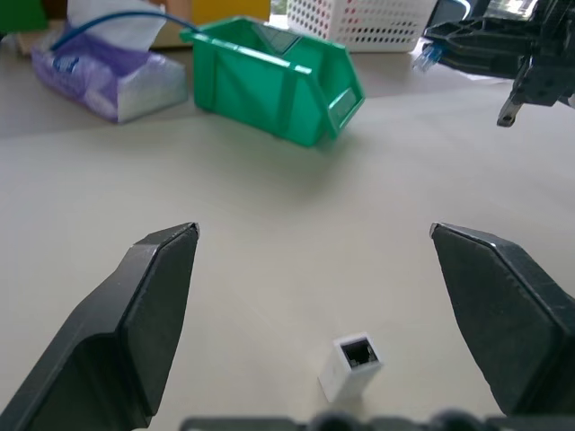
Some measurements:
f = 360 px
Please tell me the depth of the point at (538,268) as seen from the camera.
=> 70 mm
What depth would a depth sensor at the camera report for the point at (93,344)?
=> 59 mm
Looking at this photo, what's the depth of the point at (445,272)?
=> 99 mm
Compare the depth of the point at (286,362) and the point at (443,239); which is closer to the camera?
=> the point at (443,239)
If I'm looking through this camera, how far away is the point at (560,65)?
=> 234 mm
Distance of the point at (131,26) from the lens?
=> 336 mm
